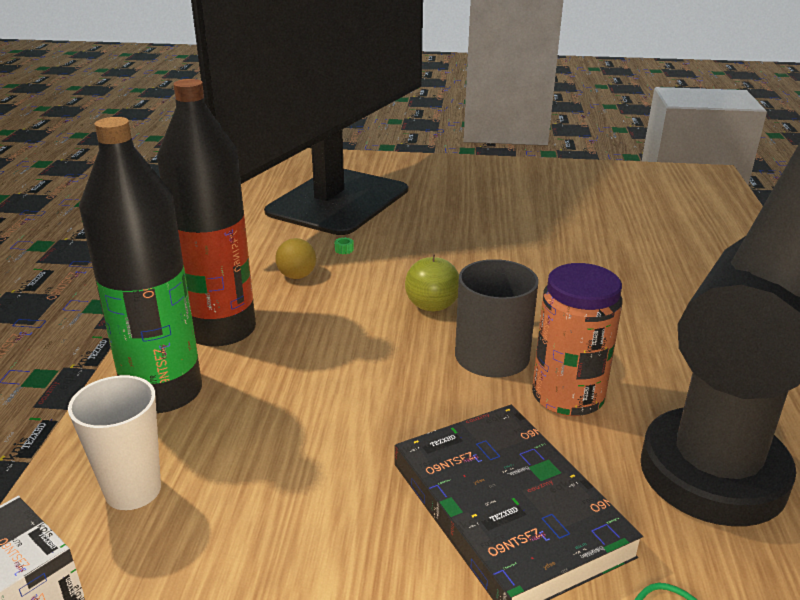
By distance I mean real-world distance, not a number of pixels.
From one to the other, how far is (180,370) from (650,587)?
0.51 meters

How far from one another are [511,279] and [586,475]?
0.26 meters

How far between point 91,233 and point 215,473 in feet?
0.86

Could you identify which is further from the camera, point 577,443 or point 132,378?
point 577,443

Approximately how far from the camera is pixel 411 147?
11.746 ft

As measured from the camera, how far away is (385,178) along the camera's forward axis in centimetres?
139.3

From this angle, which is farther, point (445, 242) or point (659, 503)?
point (445, 242)

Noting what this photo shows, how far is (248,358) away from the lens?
0.94 metres

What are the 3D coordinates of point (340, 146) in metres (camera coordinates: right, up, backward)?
(-0.098, 0.254, -1.302)

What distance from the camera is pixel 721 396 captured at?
0.69 meters

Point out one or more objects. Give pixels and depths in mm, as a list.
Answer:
- bottle (208, 218): 877 mm
- gear (344, 245): 1164 mm

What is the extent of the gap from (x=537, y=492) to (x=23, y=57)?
512.2 centimetres

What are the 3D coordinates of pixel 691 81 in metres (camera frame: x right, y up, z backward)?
(1.670, 1.252, -4.512)

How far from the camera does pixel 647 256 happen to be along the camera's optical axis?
1.17m

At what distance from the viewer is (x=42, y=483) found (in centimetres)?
76.5

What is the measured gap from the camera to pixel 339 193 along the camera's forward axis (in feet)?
4.38

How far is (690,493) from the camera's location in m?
0.72

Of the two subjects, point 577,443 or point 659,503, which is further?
point 577,443
